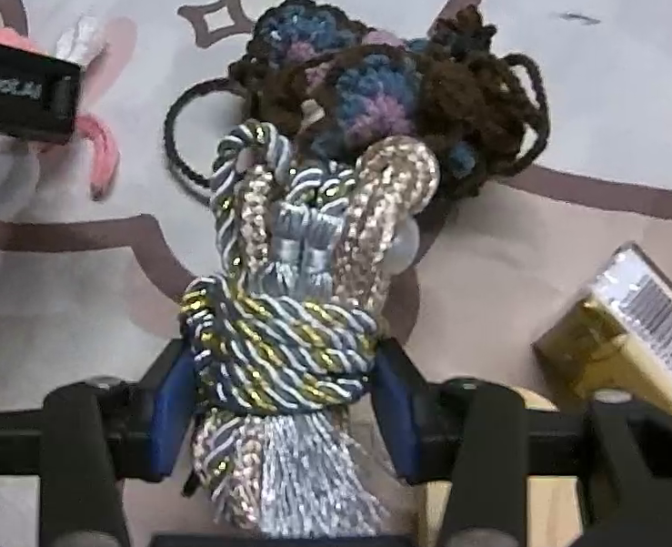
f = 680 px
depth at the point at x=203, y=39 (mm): 238
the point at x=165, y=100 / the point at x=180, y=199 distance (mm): 39
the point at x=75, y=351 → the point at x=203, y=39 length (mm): 123
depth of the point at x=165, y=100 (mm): 230
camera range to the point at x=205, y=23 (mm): 240
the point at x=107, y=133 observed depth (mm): 222
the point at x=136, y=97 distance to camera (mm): 229
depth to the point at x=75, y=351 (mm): 203
